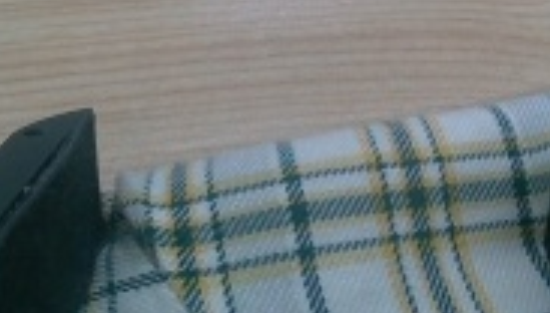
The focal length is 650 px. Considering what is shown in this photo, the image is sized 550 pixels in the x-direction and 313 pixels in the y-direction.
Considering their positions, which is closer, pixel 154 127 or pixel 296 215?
pixel 296 215

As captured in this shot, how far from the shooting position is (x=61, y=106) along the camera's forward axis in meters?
0.120

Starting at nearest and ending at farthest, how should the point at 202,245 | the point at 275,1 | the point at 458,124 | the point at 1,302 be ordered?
the point at 1,302
the point at 202,245
the point at 458,124
the point at 275,1

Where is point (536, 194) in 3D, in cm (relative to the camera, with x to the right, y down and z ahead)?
(3.8, 0.5, 9.6)

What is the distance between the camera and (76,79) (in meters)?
0.123

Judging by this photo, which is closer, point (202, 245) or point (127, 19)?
point (202, 245)

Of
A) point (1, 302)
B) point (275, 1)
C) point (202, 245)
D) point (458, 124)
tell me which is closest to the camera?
point (1, 302)

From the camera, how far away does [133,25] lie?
5.10 inches

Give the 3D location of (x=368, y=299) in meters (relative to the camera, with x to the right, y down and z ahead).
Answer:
(0.012, 0.019, 0.089)

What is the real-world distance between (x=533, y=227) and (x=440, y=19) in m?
0.054

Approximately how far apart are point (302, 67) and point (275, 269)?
50 mm

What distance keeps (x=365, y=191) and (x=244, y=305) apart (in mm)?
25

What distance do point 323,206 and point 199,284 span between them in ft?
0.066

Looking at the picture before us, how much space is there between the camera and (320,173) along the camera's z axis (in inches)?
3.81

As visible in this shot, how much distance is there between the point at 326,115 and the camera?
0.400 ft

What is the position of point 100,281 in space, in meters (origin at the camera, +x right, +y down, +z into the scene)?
(-0.024, 0.017, 0.090)

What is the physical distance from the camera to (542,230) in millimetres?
96

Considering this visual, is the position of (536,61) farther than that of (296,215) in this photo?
Yes

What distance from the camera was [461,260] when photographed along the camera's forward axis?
0.093 metres

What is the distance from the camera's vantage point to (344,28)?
0.432 ft

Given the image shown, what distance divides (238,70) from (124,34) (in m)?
0.024

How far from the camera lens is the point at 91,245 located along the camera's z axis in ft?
0.297
